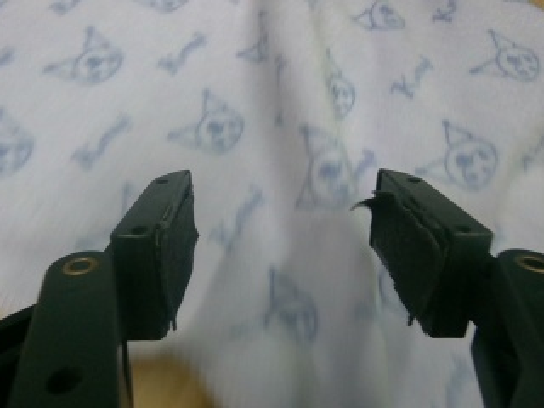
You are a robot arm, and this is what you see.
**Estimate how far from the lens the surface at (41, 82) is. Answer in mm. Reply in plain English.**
The range from the camera to the surface at (41, 82) is 152 millimetres.

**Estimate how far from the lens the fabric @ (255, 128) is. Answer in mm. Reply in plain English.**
The range from the camera to the fabric @ (255, 128) is 156 millimetres.

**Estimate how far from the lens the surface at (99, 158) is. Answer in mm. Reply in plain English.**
The range from the camera to the surface at (99, 158) is 142 millimetres.

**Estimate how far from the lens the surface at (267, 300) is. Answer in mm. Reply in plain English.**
The range from the camera to the surface at (267, 300) is 130 millimetres.

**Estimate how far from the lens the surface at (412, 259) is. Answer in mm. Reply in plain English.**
The range from the camera to the surface at (412, 259) is 88 millimetres.

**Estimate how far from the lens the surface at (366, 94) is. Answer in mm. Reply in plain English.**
The range from the camera to the surface at (366, 94) is 174 millimetres.

